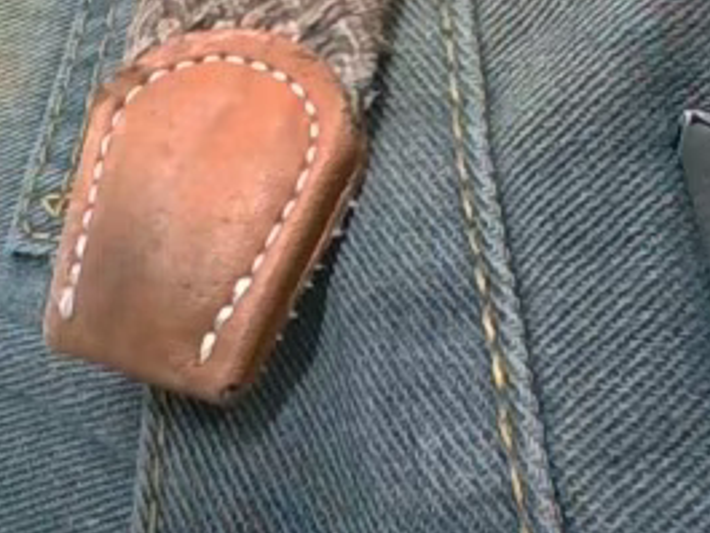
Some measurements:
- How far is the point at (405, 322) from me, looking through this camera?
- 10.5 cm
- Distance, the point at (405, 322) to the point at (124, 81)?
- 4.3 cm
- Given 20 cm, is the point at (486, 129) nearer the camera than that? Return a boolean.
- true
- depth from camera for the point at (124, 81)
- 11.9 cm
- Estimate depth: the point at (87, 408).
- 11.9 cm
